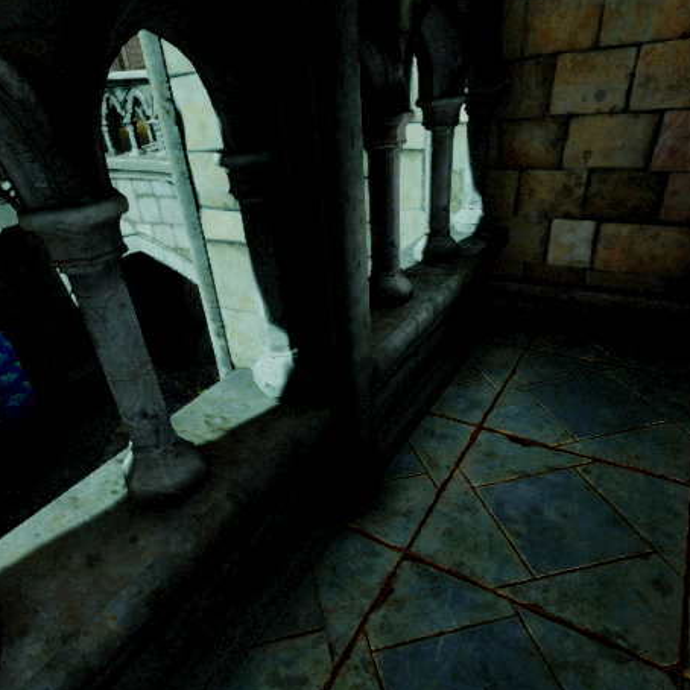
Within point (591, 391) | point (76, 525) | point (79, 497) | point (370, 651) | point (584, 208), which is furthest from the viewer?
point (584, 208)

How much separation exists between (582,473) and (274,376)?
2.25m

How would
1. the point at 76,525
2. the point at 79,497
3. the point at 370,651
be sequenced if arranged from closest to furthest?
the point at 76,525 < the point at 79,497 < the point at 370,651

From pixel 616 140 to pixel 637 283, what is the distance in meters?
1.31

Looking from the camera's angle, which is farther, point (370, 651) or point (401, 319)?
point (401, 319)

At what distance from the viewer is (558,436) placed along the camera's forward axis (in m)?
3.73

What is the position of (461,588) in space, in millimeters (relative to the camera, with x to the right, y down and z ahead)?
(638, 1362, 2656)

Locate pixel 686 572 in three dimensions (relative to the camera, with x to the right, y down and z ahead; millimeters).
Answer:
(1847, 1248, 2699)

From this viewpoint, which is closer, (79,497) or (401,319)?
(79,497)

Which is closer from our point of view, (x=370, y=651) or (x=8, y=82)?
(x=8, y=82)

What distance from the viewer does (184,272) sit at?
8.68 metres

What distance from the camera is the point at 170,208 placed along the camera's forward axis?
8151 millimetres

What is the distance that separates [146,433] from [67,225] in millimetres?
869

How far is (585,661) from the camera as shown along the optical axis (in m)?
2.30

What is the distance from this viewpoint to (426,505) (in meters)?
3.20

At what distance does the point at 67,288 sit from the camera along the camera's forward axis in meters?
11.2

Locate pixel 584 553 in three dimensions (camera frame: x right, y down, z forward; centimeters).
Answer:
(137, 122, 282)

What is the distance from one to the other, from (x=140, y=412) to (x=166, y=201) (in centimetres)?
713

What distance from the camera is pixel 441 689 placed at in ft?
7.23

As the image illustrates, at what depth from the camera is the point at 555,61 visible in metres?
4.48

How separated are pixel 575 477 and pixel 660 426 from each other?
95cm

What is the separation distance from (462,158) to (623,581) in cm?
407

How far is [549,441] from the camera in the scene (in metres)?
3.69
